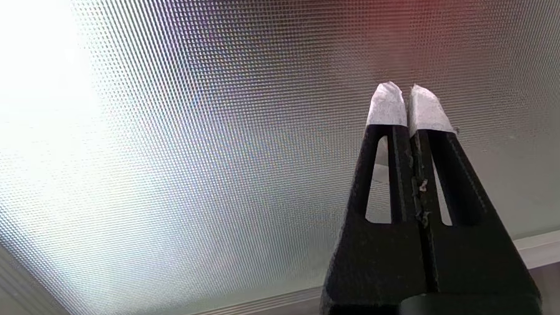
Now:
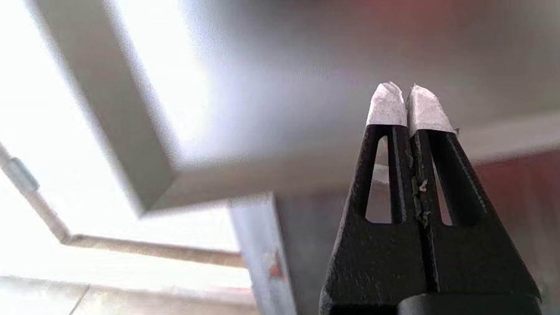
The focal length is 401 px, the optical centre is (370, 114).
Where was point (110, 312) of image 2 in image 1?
out of view
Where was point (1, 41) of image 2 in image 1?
out of view
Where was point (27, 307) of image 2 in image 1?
out of view
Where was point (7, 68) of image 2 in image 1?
out of view
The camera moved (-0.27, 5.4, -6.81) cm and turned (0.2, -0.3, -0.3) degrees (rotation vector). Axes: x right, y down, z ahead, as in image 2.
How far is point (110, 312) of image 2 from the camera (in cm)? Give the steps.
Same point in image 1: out of view, so can't triangulate
Depth ≈ 112.1 cm
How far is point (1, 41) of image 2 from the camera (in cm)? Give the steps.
Same point in image 1: out of view, so can't triangulate
Depth ≈ 69.9 cm
